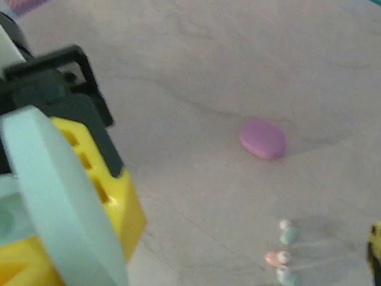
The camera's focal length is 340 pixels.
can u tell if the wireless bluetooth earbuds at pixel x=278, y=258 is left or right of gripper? right
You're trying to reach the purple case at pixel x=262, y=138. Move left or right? right
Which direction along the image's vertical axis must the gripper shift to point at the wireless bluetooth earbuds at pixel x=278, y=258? down
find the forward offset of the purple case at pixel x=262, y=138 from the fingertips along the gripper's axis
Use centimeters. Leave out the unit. 29.3
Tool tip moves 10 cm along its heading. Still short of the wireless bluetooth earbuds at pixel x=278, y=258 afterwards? yep
